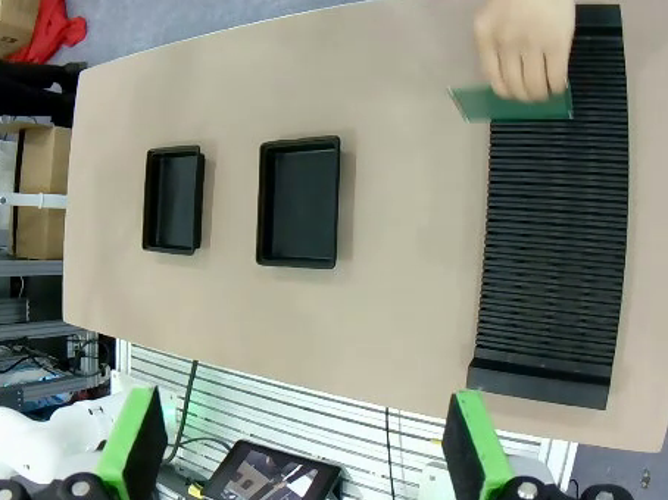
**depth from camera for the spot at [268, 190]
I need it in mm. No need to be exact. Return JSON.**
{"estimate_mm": 809}

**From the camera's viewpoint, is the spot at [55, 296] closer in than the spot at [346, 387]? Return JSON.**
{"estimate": false}

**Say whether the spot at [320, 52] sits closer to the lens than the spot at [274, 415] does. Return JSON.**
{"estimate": true}

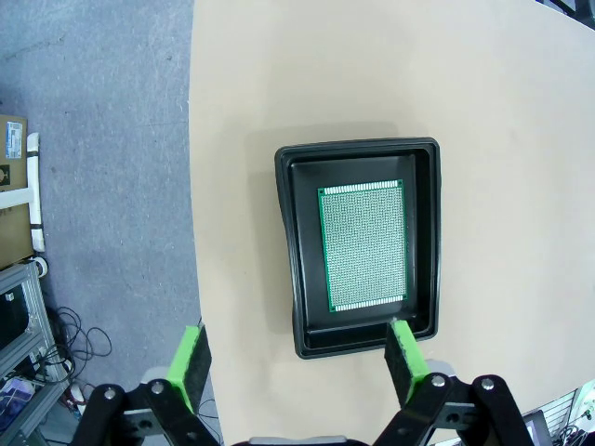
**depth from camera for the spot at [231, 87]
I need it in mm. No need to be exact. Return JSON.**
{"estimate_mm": 271}

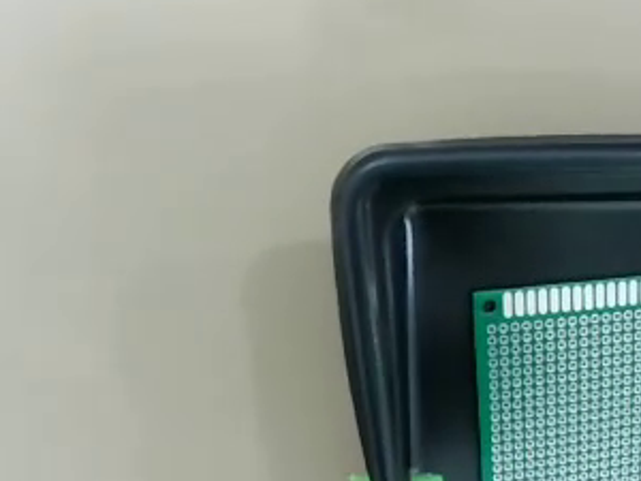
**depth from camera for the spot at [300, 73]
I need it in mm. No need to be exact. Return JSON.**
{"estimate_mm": 149}

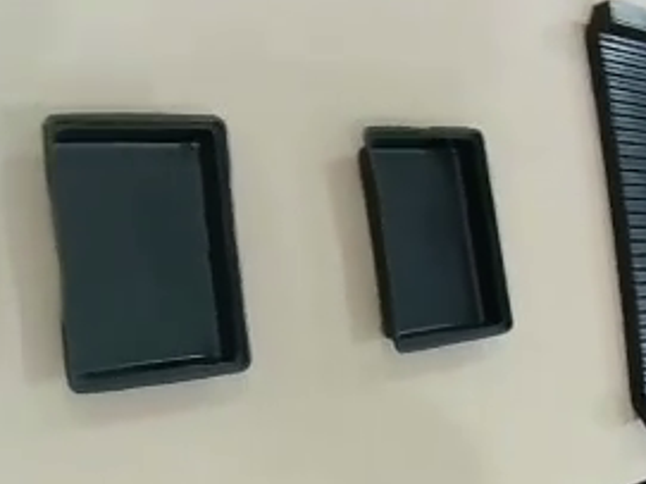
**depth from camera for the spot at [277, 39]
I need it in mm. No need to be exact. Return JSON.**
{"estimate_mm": 709}

